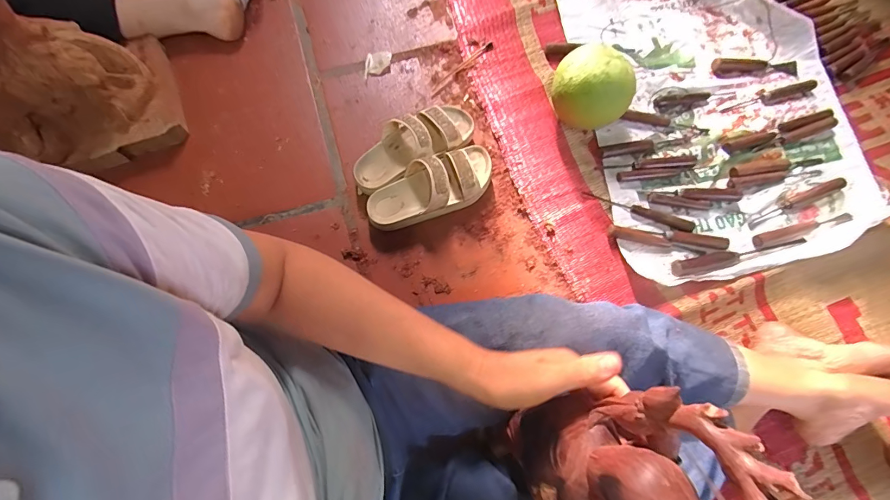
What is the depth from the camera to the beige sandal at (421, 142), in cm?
69.8
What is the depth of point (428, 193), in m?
0.637
